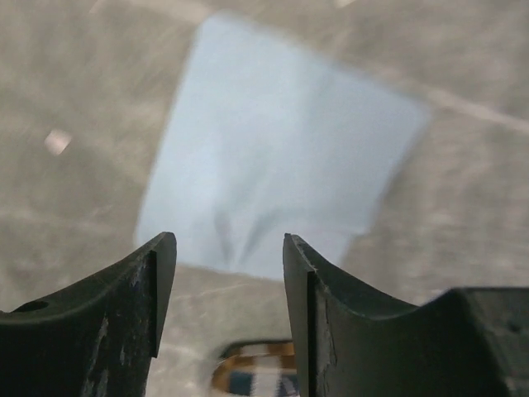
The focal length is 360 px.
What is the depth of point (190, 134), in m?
0.189
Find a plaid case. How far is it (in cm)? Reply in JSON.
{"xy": [254, 372], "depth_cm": 24.0}
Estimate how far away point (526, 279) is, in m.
0.272
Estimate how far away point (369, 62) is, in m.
0.183
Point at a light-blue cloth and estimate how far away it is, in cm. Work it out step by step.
Position in the image: (291, 134)
Edges: (230, 271), (320, 56)
Apparent size = sqrt((320 - 230)^2 + (271 - 56)^2) = 233 px
Actual size: about 13.8 cm
Depth = focal length * actual size / apparent size = 360 * 13.8 / 233 = 21.3 cm
